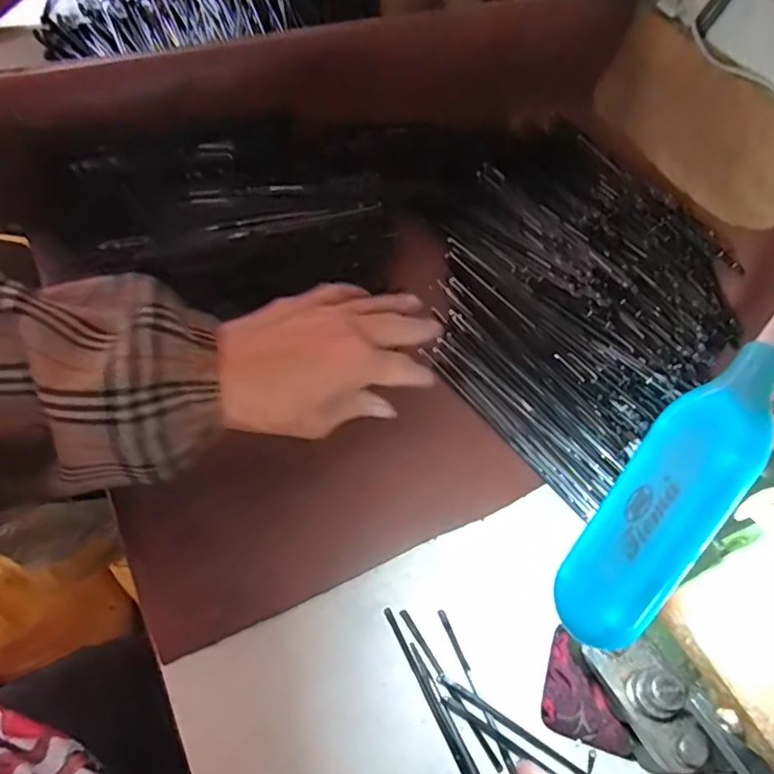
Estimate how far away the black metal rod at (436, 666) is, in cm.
31.3
